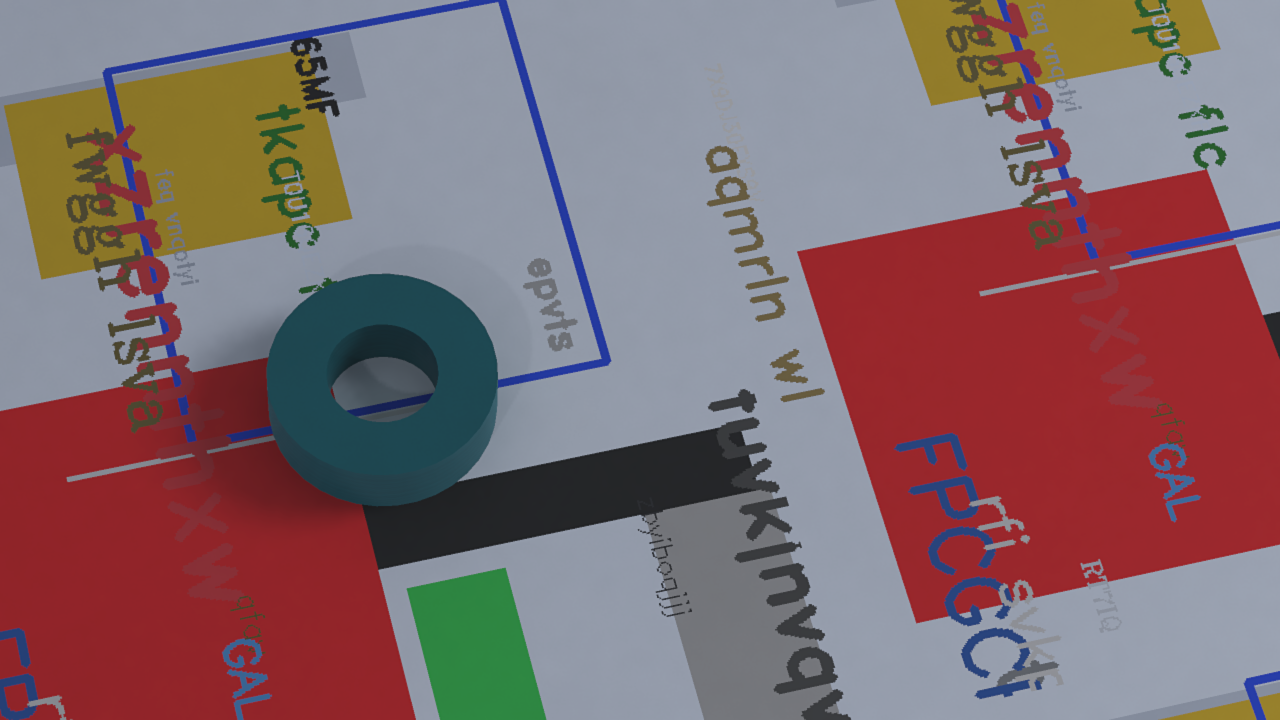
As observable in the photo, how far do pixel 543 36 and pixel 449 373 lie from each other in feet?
0.438

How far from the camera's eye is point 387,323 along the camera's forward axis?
1.160 m

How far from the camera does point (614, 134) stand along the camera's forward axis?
3.994 feet

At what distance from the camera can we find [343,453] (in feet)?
3.734

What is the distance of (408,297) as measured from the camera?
1164mm

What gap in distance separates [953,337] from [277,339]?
19.9 cm

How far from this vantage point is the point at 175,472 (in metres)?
1.154

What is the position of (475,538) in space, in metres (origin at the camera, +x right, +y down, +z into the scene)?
(-0.047, 0.051, 1.148)

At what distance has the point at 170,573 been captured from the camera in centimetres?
113.8

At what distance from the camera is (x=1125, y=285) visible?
1.199m

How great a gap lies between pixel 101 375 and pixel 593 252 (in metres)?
0.149

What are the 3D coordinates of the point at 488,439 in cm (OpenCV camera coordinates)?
(-4.4, 2.3, 116.1)

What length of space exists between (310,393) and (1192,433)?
0.256 m

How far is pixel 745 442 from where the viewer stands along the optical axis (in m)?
1.167

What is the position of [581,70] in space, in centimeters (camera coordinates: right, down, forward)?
(-1.8, -8.8, 122.8)

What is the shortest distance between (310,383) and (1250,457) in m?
0.273

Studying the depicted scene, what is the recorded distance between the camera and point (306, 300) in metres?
1.162

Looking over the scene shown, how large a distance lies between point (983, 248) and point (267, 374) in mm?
219
